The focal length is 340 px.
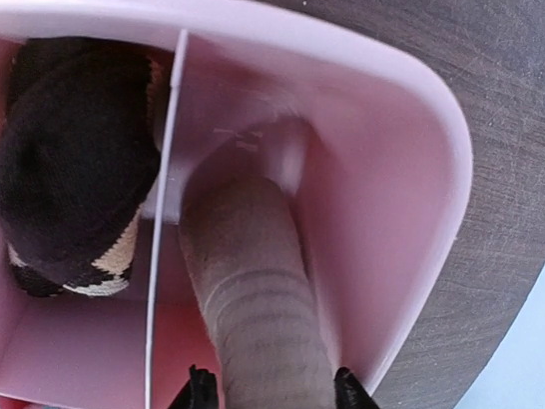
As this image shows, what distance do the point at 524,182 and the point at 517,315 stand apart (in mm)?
159

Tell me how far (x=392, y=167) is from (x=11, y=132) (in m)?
0.094

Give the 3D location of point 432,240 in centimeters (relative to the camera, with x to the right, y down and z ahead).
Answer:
(3.6, 0.8, 7.0)

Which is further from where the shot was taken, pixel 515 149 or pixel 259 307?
pixel 515 149

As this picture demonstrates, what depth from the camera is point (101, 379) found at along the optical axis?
101 millimetres

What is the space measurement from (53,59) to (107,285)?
72 millimetres

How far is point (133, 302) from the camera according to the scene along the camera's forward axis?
0.488ft

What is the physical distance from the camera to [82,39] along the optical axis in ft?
0.211

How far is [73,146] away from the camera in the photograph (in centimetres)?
6.7

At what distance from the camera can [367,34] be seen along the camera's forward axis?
0.134 m

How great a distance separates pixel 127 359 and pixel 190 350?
0.087 feet

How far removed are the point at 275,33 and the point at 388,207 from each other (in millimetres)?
55

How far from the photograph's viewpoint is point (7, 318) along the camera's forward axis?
0.095 metres

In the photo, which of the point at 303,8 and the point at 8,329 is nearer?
the point at 8,329

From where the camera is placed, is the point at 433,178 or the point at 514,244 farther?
the point at 514,244

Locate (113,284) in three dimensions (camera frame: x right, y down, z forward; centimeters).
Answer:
(-5.3, 2.7, 10.3)

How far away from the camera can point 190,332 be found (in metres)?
0.140

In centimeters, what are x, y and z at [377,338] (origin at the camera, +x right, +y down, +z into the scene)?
(2.8, 3.6, 8.4)

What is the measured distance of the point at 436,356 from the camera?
243 mm

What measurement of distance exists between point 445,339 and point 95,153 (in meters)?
0.274

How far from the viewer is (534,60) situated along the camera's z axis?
160mm

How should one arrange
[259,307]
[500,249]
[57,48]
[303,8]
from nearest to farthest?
[57,48]
[259,307]
[303,8]
[500,249]

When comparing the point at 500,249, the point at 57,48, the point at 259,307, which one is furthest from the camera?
the point at 500,249
